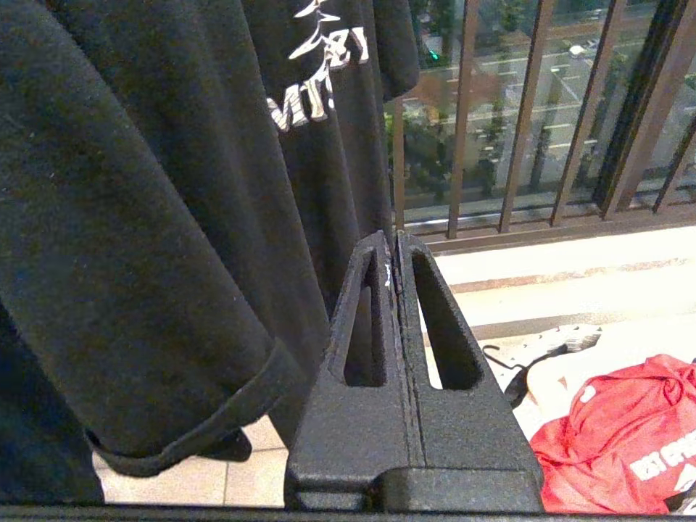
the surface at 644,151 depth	103.1 centimetres
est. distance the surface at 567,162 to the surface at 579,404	53.1 centimetres
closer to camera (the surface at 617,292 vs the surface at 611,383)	the surface at 611,383
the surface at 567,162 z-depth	104.4 centimetres
